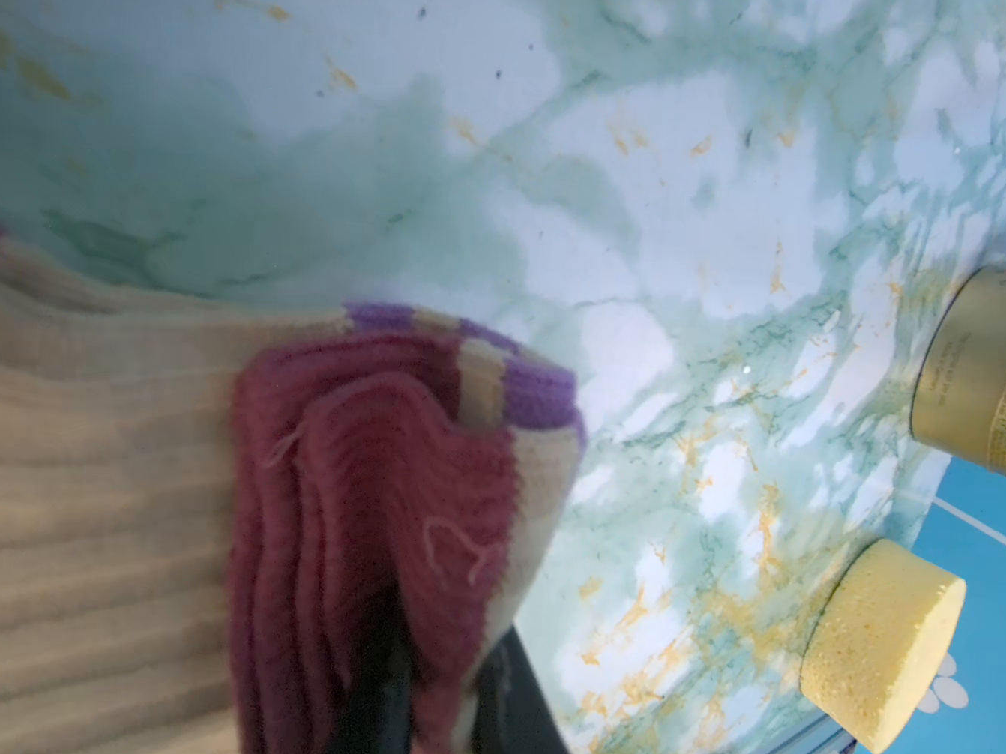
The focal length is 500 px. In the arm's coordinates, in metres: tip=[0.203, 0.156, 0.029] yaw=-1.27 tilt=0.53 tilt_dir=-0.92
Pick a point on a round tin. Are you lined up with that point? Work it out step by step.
Round tin: at (1001, 366)
Spot straight below the gripper: (388, 544)
Gap right in the image ≈ 0.294 m
Gap up in the image ≈ -0.010 m (measured in the arm's xy plane; from this camera angle, the point appears above the landing spot)
Image right, in the arm's axes = (cos(yaw), sin(yaw)) = (cos(-1.27), sin(-1.27)) = (0.296, -0.955)
Image up, in the arm's axes = (-sin(yaw), cos(yaw)) = (0.955, 0.296)
Move = gap right × image right + gap up × image up = 0.294 × (0.296, -0.955) + (-0.010) × (0.955, 0.296) = (0.077, -0.284) m
New position = tip + move = (0.203, 0.156) + (0.077, -0.284) = (0.280, -0.128) m
Distance to move = √(0.077² + (-0.284)²) = 0.294 m
Lined up (within 0.02 m)? 0.294 ≥ 0.02, so no
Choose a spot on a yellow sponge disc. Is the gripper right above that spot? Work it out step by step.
Yellow sponge disc: at (878, 641)
Spot straight below the gripper: (388, 544)
Gap right in the image ≈ 0.256 m
Gap up in the image ≈ -0.144 m
Image right, in the arm's axes = (cos(yaw), sin(yaw)) = (cos(-1.27), sin(-1.27)) = (0.296, -0.955)
Image up, in the arm's axes = (-sin(yaw), cos(yaw)) = (0.955, 0.296)
Move = gap right × image right + gap up × image up = 0.256 × (0.296, -0.955) + (-0.144) × (0.955, 0.296) = (-0.062, -0.287) m
New position = tip + move = (0.203, 0.156) + (-0.062, -0.287) = (0.141, -0.131) m
Distance to move = √((-0.062)² + (-0.287)²) = 0.294 m
Lined up (within 0.02 m)? 0.294 ≥ 0.02, so no
